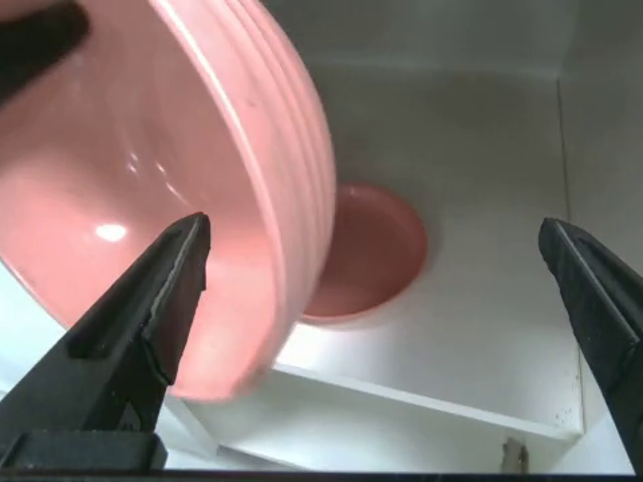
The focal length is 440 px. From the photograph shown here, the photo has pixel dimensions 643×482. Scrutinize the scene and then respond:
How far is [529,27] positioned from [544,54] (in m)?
0.044

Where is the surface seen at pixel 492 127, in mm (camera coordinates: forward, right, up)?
(554, 222, 147)

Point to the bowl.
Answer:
(160, 161)

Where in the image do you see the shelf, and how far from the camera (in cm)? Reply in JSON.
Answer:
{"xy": [482, 362], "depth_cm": 34.4}

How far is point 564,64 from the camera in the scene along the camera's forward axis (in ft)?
1.810

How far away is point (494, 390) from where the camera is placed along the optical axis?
0.328 metres

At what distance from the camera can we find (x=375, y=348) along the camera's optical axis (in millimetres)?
362

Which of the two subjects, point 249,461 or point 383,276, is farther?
point 249,461

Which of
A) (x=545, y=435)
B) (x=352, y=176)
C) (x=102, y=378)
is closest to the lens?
(x=102, y=378)

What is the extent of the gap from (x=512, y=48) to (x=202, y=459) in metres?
0.688

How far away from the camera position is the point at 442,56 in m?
0.616

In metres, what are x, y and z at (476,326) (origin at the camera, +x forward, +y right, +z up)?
(0.367, 0.133, -0.073)

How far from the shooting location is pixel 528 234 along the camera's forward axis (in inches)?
16.86

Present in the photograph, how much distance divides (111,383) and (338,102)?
1.975ft

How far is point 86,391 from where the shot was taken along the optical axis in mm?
69

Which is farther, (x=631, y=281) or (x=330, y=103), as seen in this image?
(x=330, y=103)

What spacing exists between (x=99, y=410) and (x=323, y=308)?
0.326 meters

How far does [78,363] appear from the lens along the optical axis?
74 millimetres

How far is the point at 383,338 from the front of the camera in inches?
14.48

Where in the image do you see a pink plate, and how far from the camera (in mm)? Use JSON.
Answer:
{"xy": [381, 261], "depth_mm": 420}
